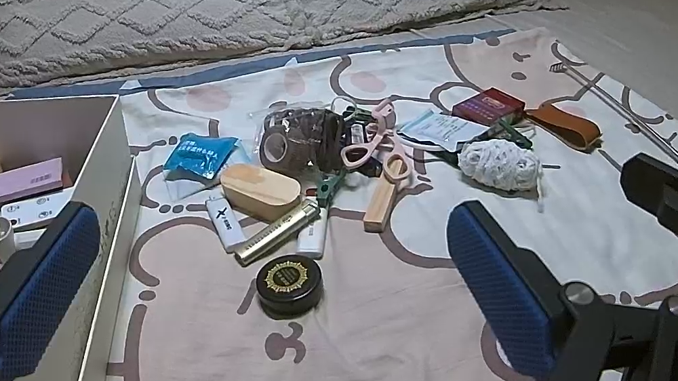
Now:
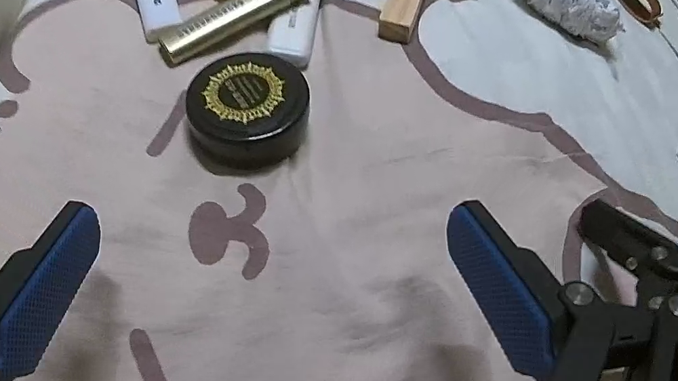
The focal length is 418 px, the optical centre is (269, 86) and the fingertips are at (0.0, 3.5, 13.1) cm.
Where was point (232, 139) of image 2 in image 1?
[284, 300]
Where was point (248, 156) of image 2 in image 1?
[292, 309]
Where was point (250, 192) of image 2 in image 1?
[294, 325]
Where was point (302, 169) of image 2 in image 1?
[321, 311]
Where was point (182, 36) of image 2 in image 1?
[248, 248]
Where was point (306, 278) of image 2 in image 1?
[325, 361]
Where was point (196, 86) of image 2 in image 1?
[260, 276]
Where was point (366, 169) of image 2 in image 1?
[357, 306]
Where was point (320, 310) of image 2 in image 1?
[333, 374]
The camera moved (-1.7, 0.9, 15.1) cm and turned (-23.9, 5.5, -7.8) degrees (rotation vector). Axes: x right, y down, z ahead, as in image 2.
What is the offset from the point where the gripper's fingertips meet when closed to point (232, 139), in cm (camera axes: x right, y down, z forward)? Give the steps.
Match in image 1: (284, 300)
Lens distortion: too large to triangulate
Depth ~ 14.5 cm
Right of the camera = (x - centre x) * depth / focal length = (232 - 269) * 14.5 / 418 = -1.3 cm
Down from the camera = (y - centre y) * depth / focal length = (139 - 86) * 14.5 / 418 = 1.8 cm
From the fingertips = (right, down, depth) - fingertips = (-1.3, 1.8, 14.5) - (0.0, 3.5, 13.1) = (-1.3, -1.7, 1.4) cm
Between the fingers? no
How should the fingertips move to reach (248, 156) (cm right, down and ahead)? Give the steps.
Match in image 1: (292, 309)
Lens distortion: too large to triangulate
Depth ~ 14.9 cm
Right of the camera = (x - centre x) * depth / focal length = (248 - 269) * 14.9 / 418 = -0.7 cm
Down from the camera = (y - centre y) * depth / focal length = (156 - 86) * 14.9 / 418 = 2.5 cm
From the fingertips = (right, down, depth) - fingertips = (-0.7, 2.5, 14.9) - (0.0, 3.5, 13.1) = (-0.7, -1.0, 1.8) cm
Between the fingers? no
